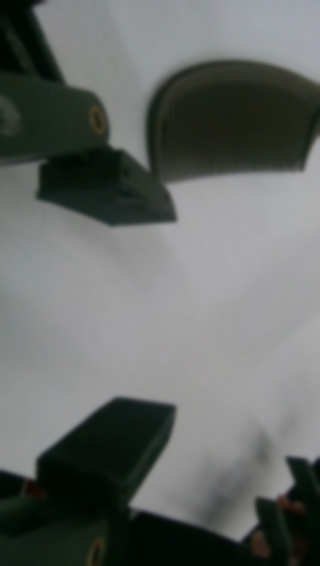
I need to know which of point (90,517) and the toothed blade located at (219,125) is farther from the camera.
When point (90,517) and the toothed blade located at (219,125) are compared by camera distance, the farther is the toothed blade located at (219,125).

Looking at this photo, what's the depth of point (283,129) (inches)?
Looking through the camera, point (283,129) is about 6.7 inches away.

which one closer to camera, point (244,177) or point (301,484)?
Between point (244,177) and point (301,484), the one that comes first in depth is point (244,177).

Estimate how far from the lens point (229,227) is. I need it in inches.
Looking through the camera, point (229,227) is about 7.3 inches away.

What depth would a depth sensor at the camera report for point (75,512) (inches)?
The z-distance from the camera to point (75,512) is 2.6 inches.

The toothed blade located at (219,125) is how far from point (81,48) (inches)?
The distance separating point (81,48) and the toothed blade located at (219,125) is roughly 2.9 inches.

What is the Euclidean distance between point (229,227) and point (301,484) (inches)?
Measured in 3D, the distance from point (229,227) to point (301,484) is 12.0 inches.

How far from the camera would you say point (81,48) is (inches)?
In camera coordinates, point (81,48) has a depth of 4.4 inches.

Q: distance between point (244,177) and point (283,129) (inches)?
The distance separating point (244,177) and point (283,129) is roughly 1.4 inches.

